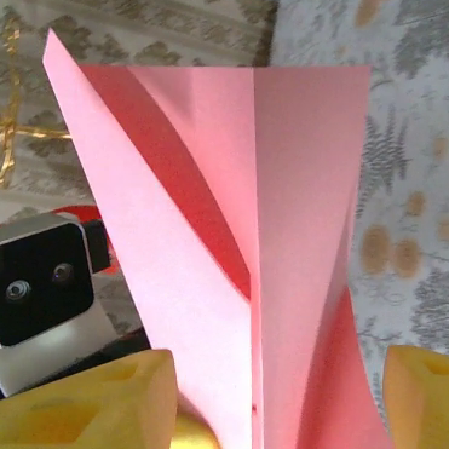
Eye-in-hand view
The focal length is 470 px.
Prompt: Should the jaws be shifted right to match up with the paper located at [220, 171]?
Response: no

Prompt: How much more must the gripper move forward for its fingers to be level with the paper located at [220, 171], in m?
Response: 0.041 m

